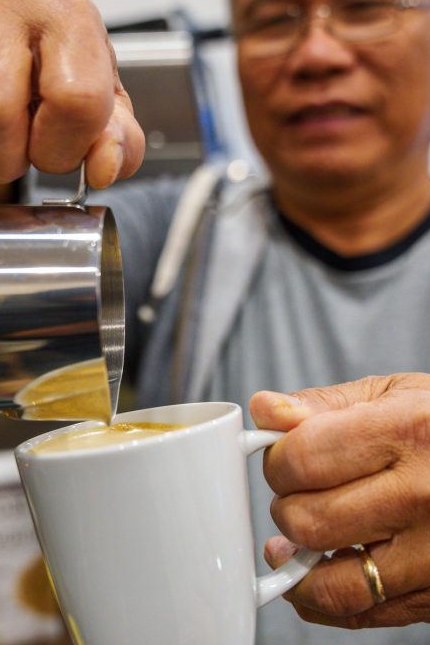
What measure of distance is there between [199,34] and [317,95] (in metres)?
0.27

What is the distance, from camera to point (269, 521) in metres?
0.41

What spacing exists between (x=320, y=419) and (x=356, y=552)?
7 centimetres

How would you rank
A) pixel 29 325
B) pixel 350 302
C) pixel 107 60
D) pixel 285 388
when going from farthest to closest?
pixel 350 302, pixel 285 388, pixel 107 60, pixel 29 325

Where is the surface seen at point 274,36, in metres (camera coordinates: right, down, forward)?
(0.06, -0.29, 0.73)

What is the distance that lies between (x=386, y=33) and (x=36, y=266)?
57 cm

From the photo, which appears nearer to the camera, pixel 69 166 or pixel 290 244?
pixel 69 166

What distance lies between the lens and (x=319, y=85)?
71cm

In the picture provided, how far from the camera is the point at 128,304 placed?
675 millimetres

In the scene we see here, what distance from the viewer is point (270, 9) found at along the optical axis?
2.41ft

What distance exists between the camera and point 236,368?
62 centimetres

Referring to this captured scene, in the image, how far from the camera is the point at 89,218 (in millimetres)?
277

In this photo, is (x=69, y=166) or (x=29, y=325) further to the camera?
(x=69, y=166)

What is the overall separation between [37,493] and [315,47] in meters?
0.55

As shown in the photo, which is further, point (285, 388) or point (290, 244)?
point (290, 244)

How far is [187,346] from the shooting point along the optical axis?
65 cm

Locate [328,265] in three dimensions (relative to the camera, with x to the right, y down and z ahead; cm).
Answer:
(11, -6, 72)

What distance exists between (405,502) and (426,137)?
1.76 ft

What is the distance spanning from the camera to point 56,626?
28.7 inches

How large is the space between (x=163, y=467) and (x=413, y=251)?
476mm

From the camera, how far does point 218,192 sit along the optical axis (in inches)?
28.9

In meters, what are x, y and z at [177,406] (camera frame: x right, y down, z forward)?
(-0.02, 0.04, 0.36)

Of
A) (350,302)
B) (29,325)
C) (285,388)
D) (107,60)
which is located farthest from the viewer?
(350,302)
